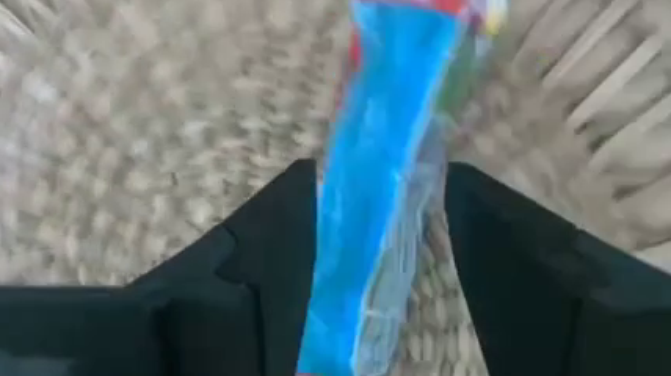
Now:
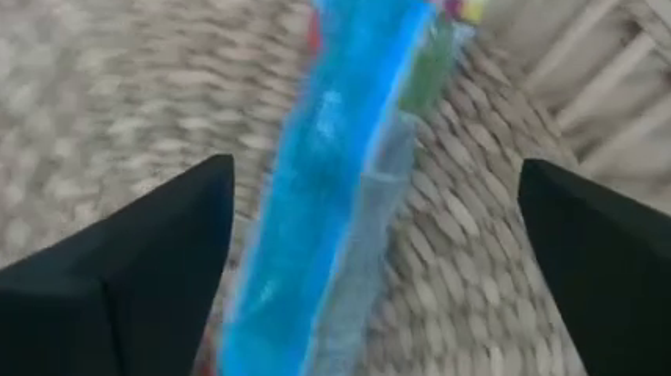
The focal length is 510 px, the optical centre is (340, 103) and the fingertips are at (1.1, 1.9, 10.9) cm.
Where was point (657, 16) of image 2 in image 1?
[658, 27]
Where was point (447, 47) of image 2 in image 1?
[472, 58]
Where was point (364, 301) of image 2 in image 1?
[406, 275]
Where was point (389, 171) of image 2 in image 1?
[425, 164]
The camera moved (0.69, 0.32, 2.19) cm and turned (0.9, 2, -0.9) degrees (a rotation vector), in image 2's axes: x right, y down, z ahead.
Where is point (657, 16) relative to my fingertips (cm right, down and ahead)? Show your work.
In image 1: (658, 27)
Lens distortion: small
With the camera's turn undone = (658, 27) rotated by (-0.9, -2, 0.9) degrees = (634, 41)
Shift in y = 41 - 16 = 25 px
Pixels from centre = 41 - 103 = -62 px
Depth = (focal length * move down - pixels from centre * move ahead) / shift = (510 * 0.32 - (-62) * 2.19) / 25 = (163.2 - (-135.78)) / 25 = 298.98 / 25 = 12.0 cm
Right of the camera ~ 7.6 cm
Down from the camera ~ -2.1 cm
From the fingertips = (right, down, depth) - fingertips = (7.6, -2.1, 12.0) - (1.1, 1.9, 10.9) = (6.5, -4.0, 1.1) cm
Between the fingers? no
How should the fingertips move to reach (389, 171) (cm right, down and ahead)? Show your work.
In image 1: (425, 164)
Lens distortion: small
With the camera's turn undone = (425, 164) rotated by (-0.9, -2, 0.9) degrees = (406, 173)
Shift in x = 406 - 389 = 17 px
Pixels from centre = 406 - 340 = 66 px
Depth = (focal length * move right - pixels from centre * move ahead) / shift = (510 * 0.69 - 66 * 2.19) / 17 = (351.9 - 144.54) / 17 = 207.36 / 17 = 12.2 cm
Right of the camera = (x - centre x) * depth / focal length = (389 - 340) * 12.2 / 510 = 1.2 cm
Down from the camera = (y - centre y) * depth / focal length = (171 - 103) * 12.2 / 510 = 1.6 cm
From the fingertips = (right, down, depth) - fingertips = (1.2, 1.6, 12.2) - (1.1, 1.9, 10.9) = (0.1, -0.3, 1.3) cm
Between the fingers? maybe
